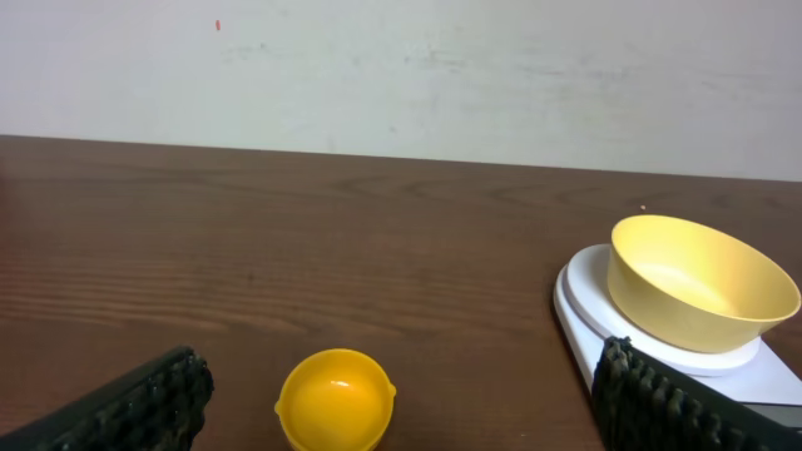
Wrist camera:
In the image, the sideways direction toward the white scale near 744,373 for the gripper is right.
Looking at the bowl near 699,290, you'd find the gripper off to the left in this shot.
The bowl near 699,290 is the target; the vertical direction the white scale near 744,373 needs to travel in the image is up.
